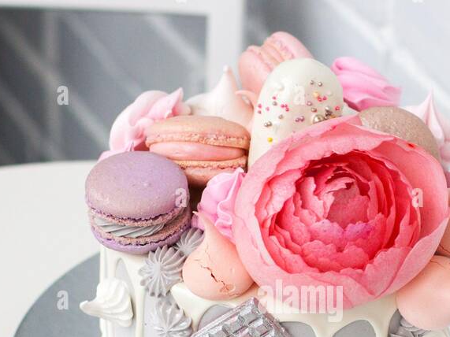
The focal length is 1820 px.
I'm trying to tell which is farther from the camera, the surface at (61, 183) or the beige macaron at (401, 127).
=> The surface at (61, 183).
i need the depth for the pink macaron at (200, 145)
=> 32.0 inches.
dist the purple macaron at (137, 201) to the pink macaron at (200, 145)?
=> 1.8 inches.
